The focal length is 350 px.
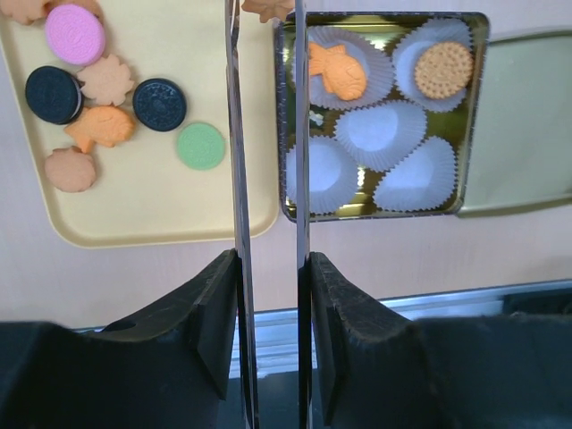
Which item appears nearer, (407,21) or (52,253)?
(407,21)

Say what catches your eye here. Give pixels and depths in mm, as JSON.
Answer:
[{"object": "orange fish-shaped cookie", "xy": [338, 71], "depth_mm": 304}, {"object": "gold tin", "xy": [383, 215], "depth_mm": 335}, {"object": "round tan cookie", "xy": [443, 70], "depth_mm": 305}, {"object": "yellow tray", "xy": [160, 215], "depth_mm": 351}]

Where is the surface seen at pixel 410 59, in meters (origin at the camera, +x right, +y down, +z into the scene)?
(0.108, -0.141, 0.306)

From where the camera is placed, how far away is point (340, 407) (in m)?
0.07

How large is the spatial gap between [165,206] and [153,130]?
74 mm

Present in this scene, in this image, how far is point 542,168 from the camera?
0.38 metres

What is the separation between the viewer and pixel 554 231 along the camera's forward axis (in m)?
0.41

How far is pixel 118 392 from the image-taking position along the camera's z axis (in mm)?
52

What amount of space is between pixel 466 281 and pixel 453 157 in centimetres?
17.3

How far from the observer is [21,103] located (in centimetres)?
29.4

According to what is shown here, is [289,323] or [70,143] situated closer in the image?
[70,143]

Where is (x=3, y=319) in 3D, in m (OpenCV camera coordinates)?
(-0.310, 0.108, 0.375)

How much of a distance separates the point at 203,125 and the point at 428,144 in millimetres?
213

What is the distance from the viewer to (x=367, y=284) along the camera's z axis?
0.41 m

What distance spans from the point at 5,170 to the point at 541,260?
590mm

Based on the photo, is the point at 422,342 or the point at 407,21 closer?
the point at 422,342

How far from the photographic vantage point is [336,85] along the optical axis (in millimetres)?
309

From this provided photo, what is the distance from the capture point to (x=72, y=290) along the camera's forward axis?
1.219 ft
